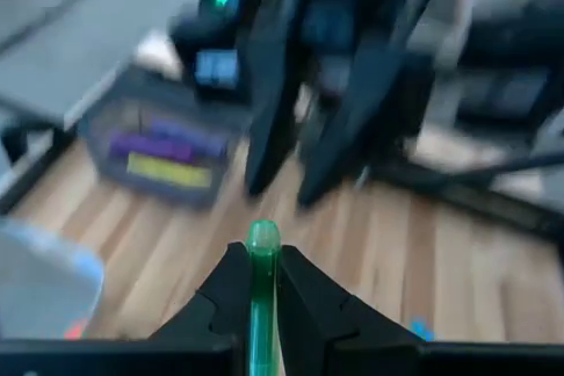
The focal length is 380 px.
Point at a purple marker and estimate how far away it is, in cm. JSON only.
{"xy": [129, 143], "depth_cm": 54.9}
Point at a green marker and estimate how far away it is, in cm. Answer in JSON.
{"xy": [262, 241], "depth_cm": 9.9}
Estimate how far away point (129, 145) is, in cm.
54.6
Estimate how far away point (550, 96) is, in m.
0.148
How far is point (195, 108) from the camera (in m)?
0.571
